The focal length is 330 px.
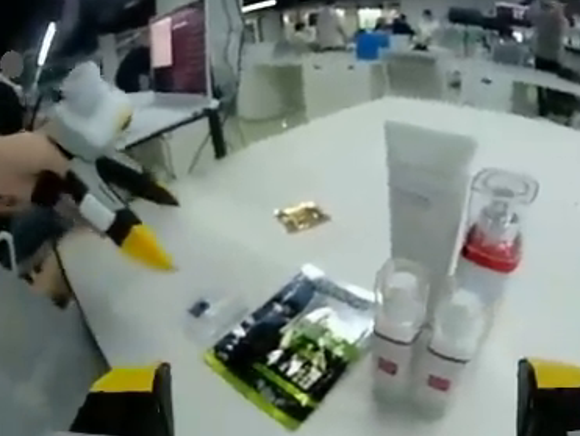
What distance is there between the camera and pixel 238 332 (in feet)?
1.015

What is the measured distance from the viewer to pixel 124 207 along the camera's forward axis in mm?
273

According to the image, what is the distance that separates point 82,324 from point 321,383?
0.311m

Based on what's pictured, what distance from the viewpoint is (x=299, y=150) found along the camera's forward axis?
2.421ft

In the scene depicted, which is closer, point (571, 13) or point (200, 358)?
point (200, 358)

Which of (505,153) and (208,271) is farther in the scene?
(505,153)

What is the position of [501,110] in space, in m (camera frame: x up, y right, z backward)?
(0.775, 1.447, -1.888)

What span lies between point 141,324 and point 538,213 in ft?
1.833

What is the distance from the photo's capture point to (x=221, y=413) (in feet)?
0.770

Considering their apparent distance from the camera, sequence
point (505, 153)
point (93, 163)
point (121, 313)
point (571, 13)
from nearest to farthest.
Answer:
point (93, 163) → point (121, 313) → point (505, 153) → point (571, 13)

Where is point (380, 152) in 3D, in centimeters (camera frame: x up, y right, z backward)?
(13.9, 18.7, -66.7)

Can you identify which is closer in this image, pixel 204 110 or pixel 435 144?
pixel 435 144

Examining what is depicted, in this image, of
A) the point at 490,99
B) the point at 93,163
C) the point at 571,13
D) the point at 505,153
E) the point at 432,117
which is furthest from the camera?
the point at 571,13

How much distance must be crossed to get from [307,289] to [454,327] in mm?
203

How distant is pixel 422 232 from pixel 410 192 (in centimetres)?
2.8

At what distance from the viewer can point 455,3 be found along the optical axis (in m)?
3.733

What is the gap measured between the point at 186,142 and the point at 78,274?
0.700 meters

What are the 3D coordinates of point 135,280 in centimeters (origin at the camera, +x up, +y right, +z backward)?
(-8.2, -21.0, -40.6)

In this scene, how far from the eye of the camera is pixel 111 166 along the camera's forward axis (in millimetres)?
315

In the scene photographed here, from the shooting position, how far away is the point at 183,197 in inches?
23.93

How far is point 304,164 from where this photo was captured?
0.657 meters

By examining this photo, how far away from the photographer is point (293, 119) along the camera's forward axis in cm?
342.4

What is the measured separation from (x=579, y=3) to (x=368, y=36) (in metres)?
3.700
